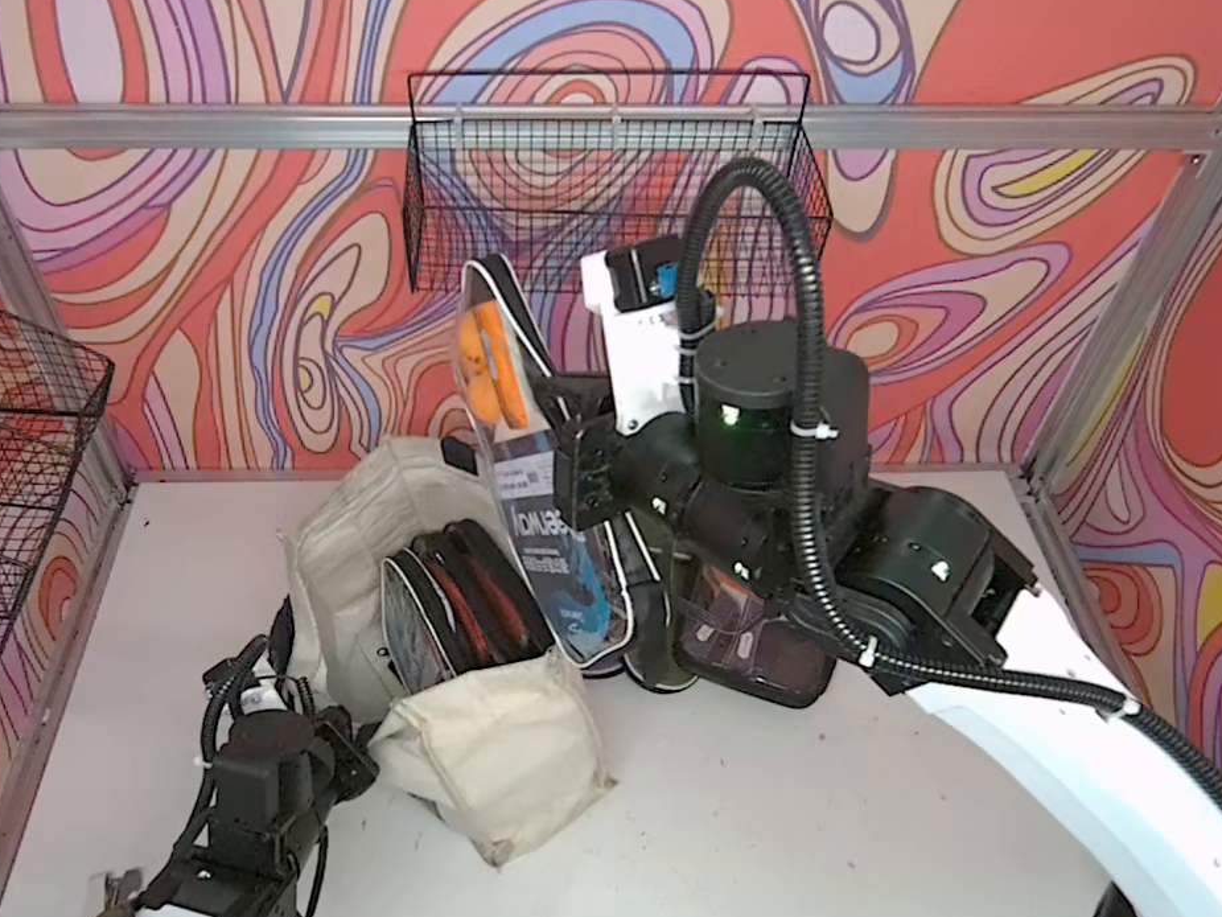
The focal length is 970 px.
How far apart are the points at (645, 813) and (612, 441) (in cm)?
53.4
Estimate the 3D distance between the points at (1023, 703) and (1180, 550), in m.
0.777
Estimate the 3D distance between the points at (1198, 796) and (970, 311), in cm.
81.0
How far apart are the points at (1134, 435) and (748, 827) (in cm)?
63.6
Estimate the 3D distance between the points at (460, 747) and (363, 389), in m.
0.549
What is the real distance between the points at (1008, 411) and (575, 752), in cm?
75.5
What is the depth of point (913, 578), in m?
0.405
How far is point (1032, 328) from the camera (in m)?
1.111
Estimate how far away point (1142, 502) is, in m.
1.071
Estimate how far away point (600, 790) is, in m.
0.922
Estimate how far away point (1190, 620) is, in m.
0.991
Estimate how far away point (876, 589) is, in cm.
40.2
